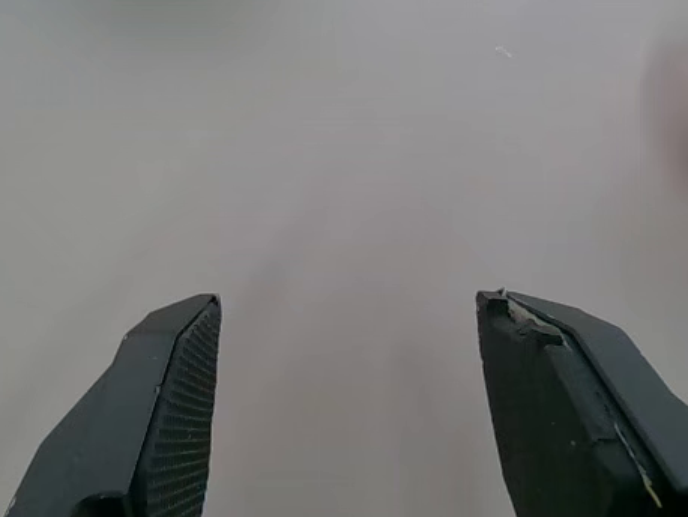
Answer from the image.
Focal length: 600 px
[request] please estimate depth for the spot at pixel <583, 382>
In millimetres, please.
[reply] 71 millimetres
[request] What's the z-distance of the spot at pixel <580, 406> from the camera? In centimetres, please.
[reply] 6.7 centimetres
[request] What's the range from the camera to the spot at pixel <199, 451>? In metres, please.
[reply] 0.081 metres
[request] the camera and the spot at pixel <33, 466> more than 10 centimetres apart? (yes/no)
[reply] No
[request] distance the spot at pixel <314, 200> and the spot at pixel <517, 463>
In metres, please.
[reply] 0.136 metres
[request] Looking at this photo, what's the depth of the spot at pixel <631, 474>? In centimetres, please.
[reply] 6.1 centimetres
